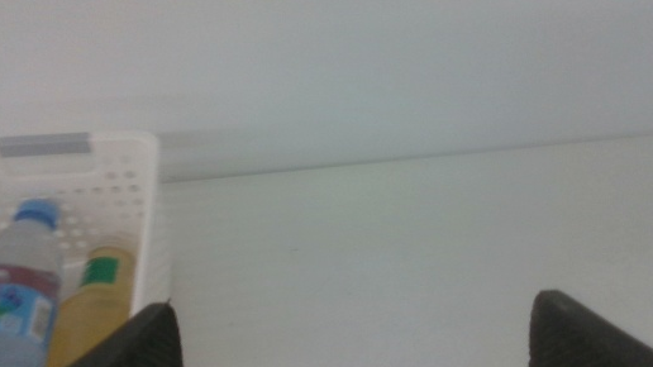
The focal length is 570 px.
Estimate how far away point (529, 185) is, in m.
0.637
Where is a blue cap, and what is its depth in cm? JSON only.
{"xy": [37, 209], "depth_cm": 49.1}
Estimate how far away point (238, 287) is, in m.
0.544
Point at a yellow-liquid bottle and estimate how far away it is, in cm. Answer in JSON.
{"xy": [93, 311], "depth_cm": 45.4}
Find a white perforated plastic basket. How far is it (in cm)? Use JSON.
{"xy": [87, 170], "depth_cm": 48.6}
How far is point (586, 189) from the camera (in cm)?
63.2
